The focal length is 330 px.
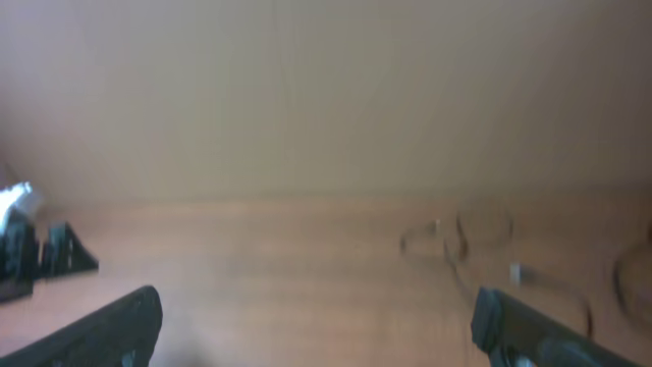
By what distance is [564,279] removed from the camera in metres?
0.461

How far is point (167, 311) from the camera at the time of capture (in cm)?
52.9

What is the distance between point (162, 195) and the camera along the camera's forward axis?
0.846 metres

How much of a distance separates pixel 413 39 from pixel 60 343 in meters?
0.591

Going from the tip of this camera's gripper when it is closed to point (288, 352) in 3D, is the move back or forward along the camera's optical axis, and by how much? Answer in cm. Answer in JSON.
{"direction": "forward", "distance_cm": 33.9}

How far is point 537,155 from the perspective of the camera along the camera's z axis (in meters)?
0.607

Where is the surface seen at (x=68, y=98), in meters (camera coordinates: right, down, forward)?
(-0.575, -0.190, 0.741)

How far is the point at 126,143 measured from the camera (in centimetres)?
77.7

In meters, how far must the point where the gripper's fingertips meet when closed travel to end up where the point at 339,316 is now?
0.407

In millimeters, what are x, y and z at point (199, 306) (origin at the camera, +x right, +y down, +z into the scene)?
(-198, 198, 527)

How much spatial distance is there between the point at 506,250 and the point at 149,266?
642mm

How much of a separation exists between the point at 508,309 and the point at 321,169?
25.26 inches

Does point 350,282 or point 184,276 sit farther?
point 184,276

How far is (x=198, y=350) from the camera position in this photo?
45.9 cm

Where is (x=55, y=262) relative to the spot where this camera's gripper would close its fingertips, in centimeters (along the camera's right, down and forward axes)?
(-28.8, 5.1, 25.8)

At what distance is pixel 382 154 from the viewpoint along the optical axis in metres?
0.670

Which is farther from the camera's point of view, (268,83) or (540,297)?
(268,83)

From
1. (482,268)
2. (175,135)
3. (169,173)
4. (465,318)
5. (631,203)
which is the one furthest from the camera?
(169,173)

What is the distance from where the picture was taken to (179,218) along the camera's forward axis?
770 millimetres

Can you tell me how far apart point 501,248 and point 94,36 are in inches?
33.50

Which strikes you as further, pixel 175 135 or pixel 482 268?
pixel 175 135

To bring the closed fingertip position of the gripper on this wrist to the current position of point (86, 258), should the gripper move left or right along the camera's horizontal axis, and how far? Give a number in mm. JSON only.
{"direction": "left", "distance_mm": 288}

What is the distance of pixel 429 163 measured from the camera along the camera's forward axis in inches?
26.00

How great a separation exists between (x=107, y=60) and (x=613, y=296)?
0.946 m

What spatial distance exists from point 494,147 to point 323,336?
0.456 metres

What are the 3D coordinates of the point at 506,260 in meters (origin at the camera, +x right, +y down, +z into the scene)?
(0.285, 0.121, 0.509)

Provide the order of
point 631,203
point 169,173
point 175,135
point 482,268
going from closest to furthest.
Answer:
point 482,268 < point 631,203 < point 175,135 < point 169,173
